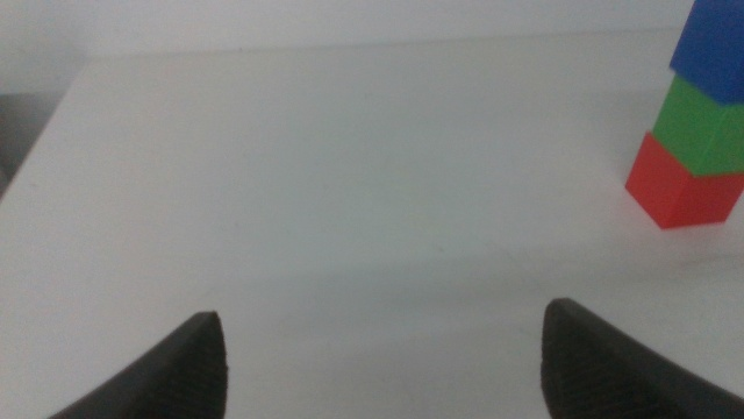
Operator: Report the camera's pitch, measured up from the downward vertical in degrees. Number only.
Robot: 50
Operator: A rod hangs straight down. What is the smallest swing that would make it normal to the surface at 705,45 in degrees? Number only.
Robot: 80
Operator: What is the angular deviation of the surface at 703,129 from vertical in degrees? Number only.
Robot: 3
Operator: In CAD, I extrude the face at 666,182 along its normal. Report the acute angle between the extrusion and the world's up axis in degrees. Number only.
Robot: 88
